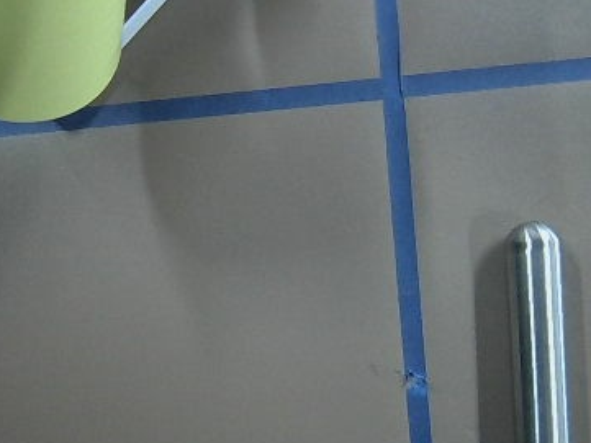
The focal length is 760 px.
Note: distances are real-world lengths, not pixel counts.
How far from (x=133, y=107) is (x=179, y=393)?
134 millimetres

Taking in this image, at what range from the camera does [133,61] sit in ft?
1.17

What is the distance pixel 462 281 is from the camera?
1.146 feet

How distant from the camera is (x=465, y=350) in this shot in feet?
1.14

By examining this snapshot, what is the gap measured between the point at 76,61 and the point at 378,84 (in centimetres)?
15.0

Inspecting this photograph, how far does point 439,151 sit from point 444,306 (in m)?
0.07

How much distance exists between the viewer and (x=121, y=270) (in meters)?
0.35

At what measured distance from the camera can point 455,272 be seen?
349 mm

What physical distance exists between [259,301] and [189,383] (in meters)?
0.05

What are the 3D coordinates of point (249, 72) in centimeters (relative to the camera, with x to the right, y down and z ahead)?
(-2.1, -6.8, 35.4)

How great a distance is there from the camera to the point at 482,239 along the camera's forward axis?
350mm

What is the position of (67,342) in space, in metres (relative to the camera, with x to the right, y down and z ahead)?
(-0.107, 0.057, 0.351)

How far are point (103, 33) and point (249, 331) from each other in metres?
0.15

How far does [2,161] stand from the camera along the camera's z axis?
35.5 cm

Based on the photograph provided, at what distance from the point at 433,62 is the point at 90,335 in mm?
201

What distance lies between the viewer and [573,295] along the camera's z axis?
1.142 feet

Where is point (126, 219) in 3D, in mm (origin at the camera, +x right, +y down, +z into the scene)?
(-78, -1, 353)

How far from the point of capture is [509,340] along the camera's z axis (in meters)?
0.35
